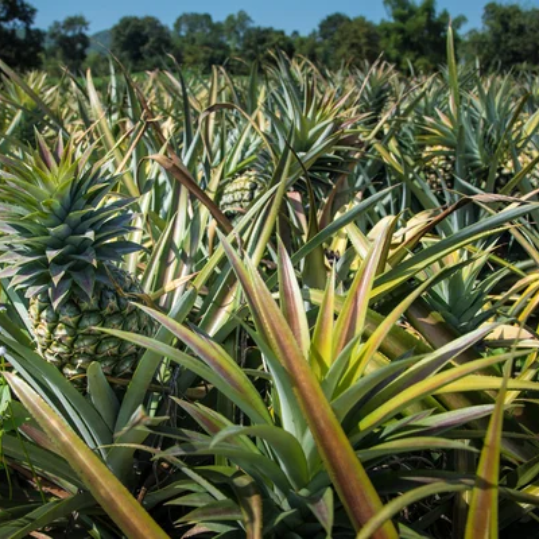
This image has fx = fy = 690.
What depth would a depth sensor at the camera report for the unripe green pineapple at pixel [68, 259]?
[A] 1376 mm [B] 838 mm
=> [B]
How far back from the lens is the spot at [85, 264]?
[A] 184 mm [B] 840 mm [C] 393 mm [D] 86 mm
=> [B]
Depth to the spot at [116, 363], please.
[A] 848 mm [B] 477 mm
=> [A]
